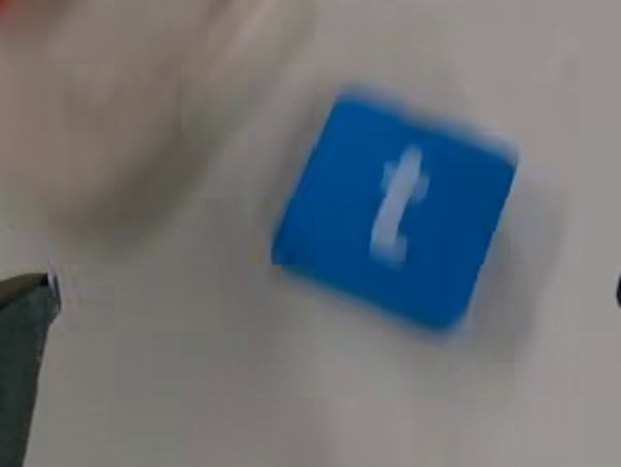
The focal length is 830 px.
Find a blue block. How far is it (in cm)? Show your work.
Position in the image: (390, 219)
Edges: (305, 170), (487, 246)
Size in pixels = sqrt((487 - 305)**2 + (246 - 170)**2) = 197 px
Actual size ~ 3.5 cm
Distance from the camera = focal length * actual size / size in pixels = 830 * 3.5 / 197 = 14.7 cm
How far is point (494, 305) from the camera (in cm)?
16.3
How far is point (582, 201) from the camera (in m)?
0.169
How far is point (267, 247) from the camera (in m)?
0.167
